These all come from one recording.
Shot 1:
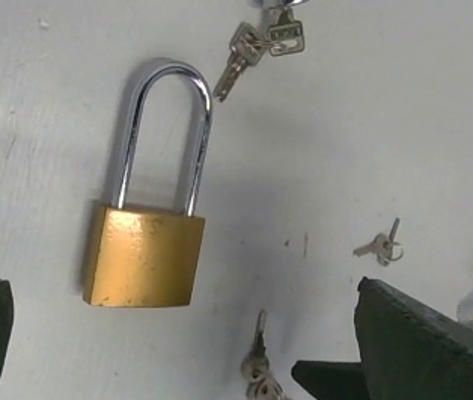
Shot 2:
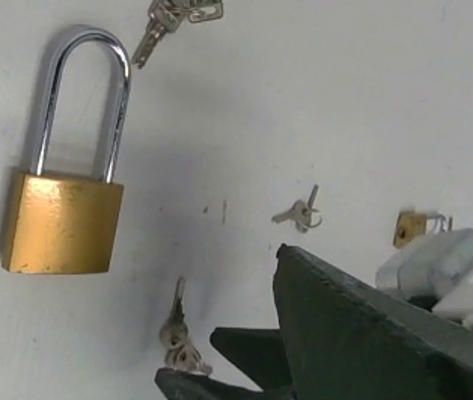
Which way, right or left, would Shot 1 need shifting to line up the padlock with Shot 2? left
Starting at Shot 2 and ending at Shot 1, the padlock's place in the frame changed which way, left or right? right
